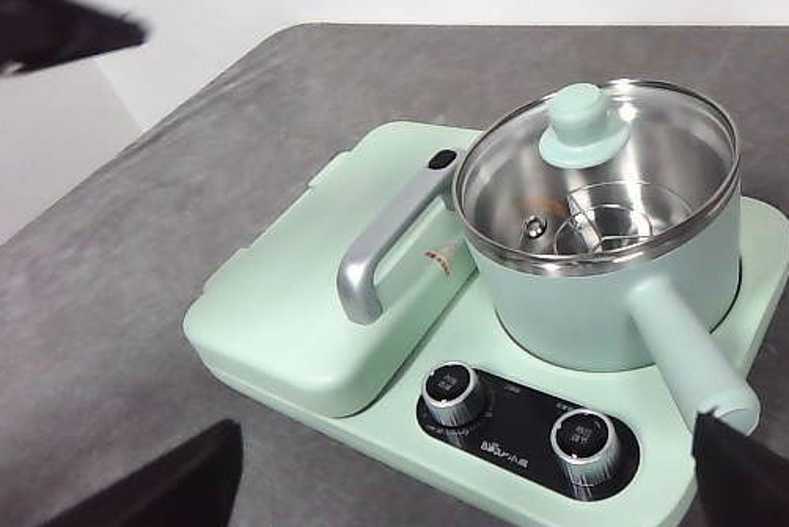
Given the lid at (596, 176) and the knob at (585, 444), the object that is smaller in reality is the knob.
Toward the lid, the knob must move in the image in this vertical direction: up.
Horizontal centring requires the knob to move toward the left.
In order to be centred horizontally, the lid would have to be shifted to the left.
